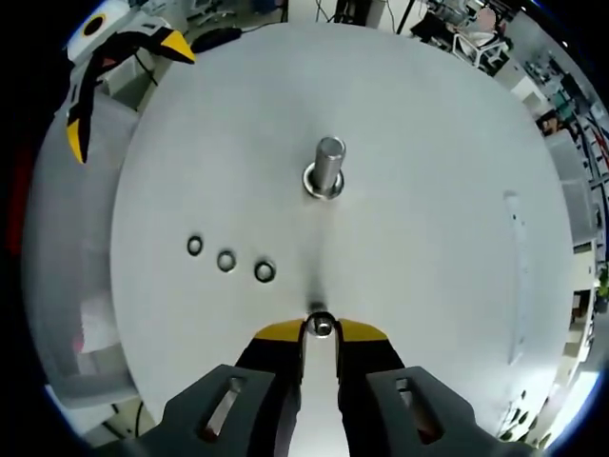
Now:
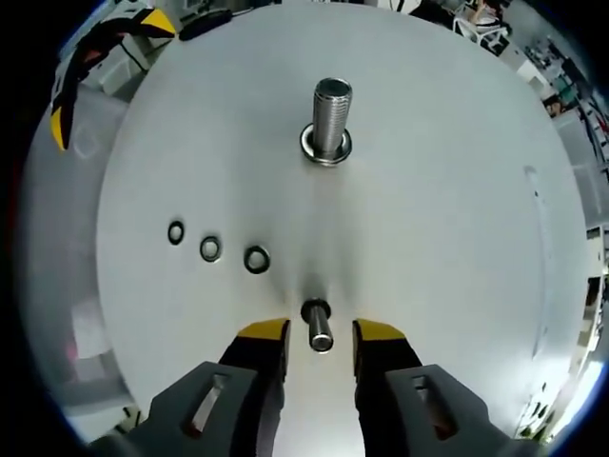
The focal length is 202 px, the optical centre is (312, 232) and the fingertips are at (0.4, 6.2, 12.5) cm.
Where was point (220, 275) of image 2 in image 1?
[233, 284]
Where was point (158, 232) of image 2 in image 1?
[176, 244]
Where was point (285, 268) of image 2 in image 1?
[288, 279]
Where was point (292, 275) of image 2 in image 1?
[294, 285]
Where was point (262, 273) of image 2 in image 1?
[269, 283]
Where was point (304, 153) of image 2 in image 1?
[304, 188]
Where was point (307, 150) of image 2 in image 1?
[308, 187]
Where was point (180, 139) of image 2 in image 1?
[193, 159]
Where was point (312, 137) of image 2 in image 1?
[312, 175]
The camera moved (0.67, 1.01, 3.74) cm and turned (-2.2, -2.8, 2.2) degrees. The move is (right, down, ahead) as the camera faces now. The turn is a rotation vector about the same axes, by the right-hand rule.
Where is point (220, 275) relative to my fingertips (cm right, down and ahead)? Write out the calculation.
Same point in image 1: (233, 284)
Lens distortion: small
Corrected for the turn = (233, 284) rotated by (2.2, 2.8, -2.2) degrees = (247, 278)
Parallax in x = 247 − 220 = 27 px
Pixels from centre = 247 − 312 = -65 px
Depth = (focal length × move right − pixels from centre × move ahead) / parallax = (202 × 0.67 − (-65) × 3.74) / 27 = (135.34 − (-243.1)) / 27 = 378.44 / 27 = 14.0 cm
Right of the camera ≈ -7.0 cm
Down from the camera ≈ 3.3 cm
From the fingertips = (right, down, depth) − fingertips = (-7.0, 3.3, 14.0) − (0.4, 6.2, 12.5) = (-7.4, -2.9, 1.5) cm
Between the fingers? no
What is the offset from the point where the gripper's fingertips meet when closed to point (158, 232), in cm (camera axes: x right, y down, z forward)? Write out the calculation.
Same point in image 1: (176, 244)
Lens distortion: too large to triangulate
Depth by eye ≈ 13.7 cm
Right of the camera ≈ -13.3 cm
Down from the camera ≈ 0.0 cm
From the fingertips = (right, down, depth) − fingertips = (-13.3, 0.0, 13.7) − (0.4, 6.2, 12.5) = (-13.7, -6.2, 1.2) cm
Between the fingers? no
